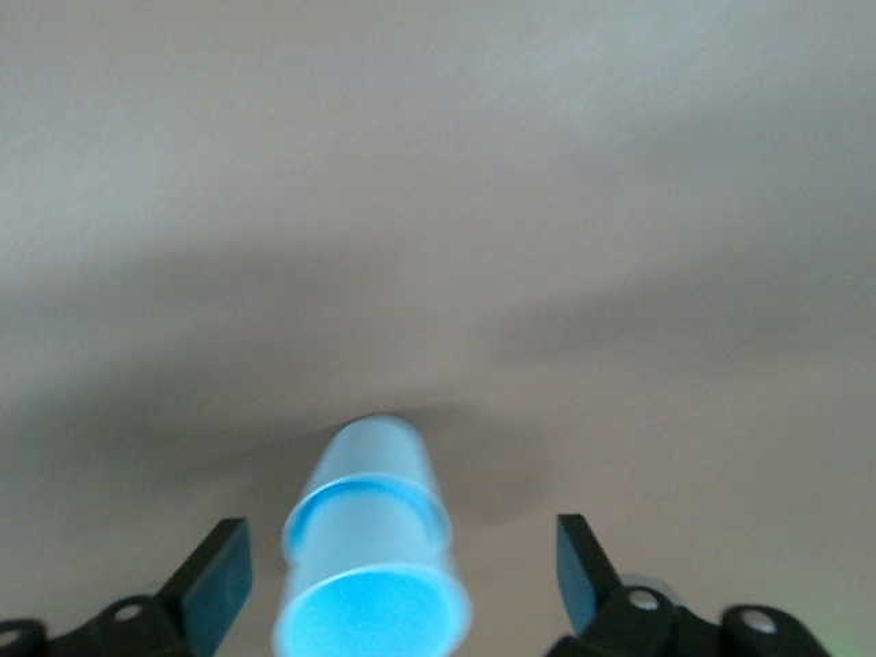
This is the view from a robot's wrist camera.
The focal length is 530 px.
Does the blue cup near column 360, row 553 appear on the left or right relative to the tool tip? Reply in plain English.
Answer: Relative to my fingers, the blue cup near column 360, row 553 is on my left.
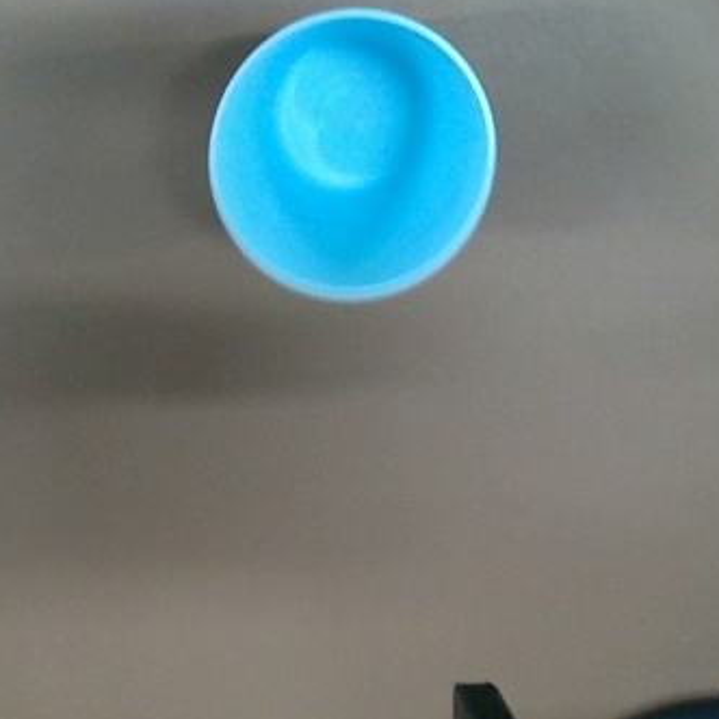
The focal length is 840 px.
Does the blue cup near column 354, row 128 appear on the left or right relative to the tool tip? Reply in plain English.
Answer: Relative to my fingers, the blue cup near column 354, row 128 is on my right.
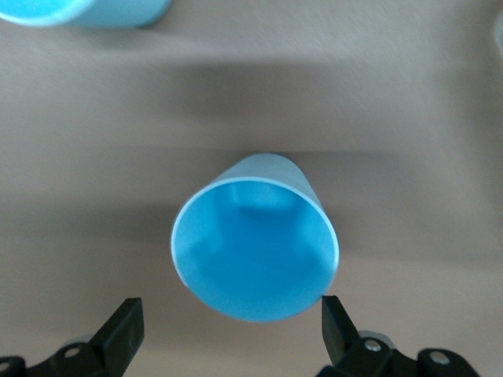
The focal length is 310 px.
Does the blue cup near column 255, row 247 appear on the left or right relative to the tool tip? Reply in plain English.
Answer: Relative to my fingers, the blue cup near column 255, row 247 is on my right.
